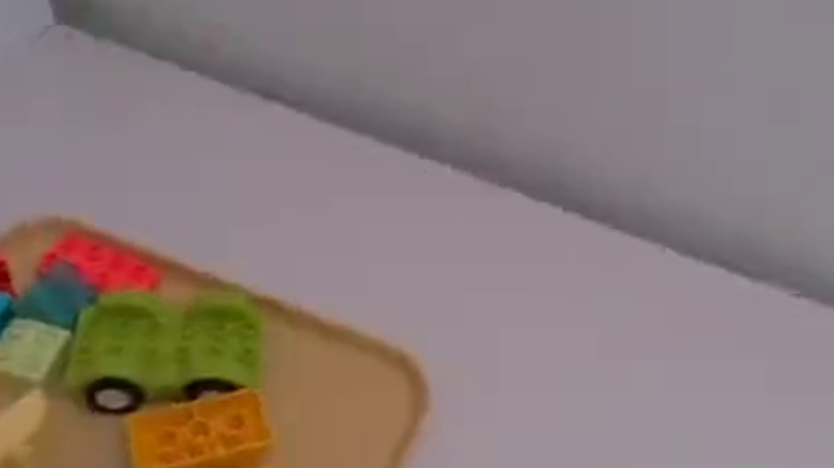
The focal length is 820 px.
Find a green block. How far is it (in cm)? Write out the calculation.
Position in the image: (26, 357)
Edge pixels: (14, 388), (35, 322)
Size in pixels = sqrt((35 - 14)**2 + (388 - 322)**2) = 69 px
Real size ~ 3.5 cm
Distance from the camera = focal length * real size / size in pixels = 820 * 3.5 / 69 = 41.6 cm
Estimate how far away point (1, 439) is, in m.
0.363
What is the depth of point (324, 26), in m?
0.576
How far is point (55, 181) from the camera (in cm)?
52.6
